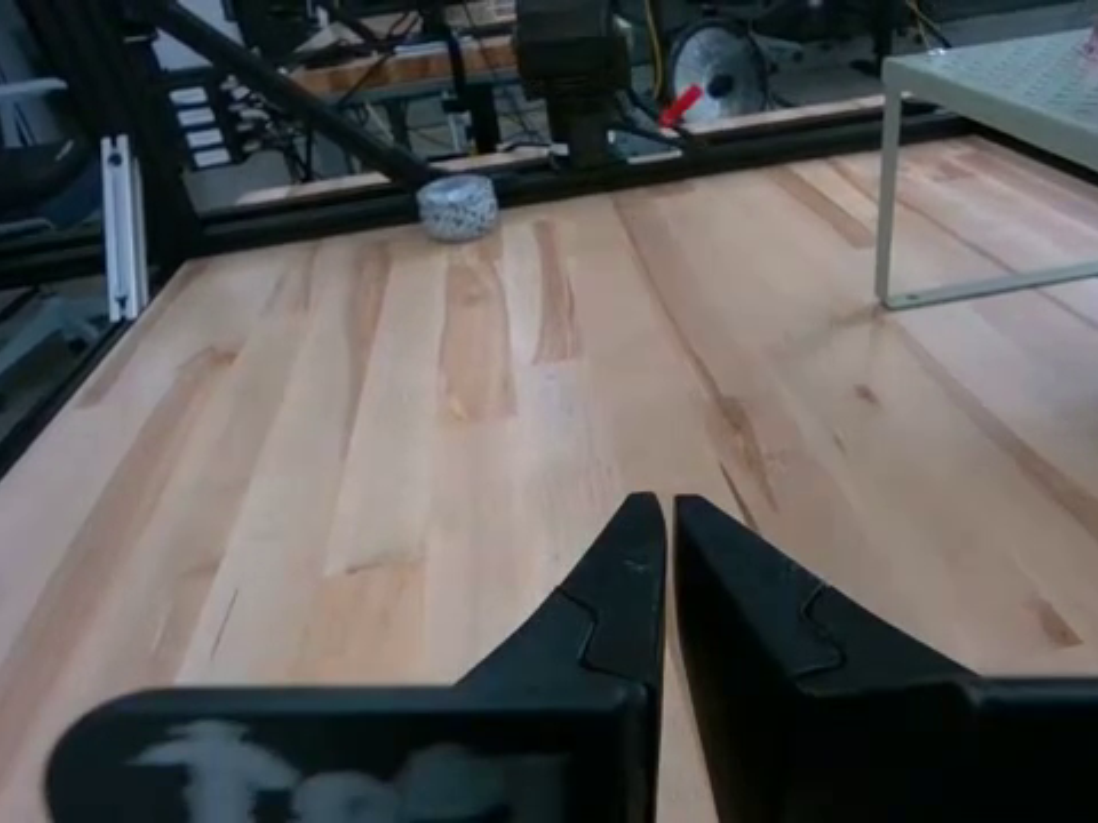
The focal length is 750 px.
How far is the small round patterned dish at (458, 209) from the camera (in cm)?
60.0
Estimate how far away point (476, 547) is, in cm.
30.9
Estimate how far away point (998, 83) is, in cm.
30.7
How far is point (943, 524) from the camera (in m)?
0.290
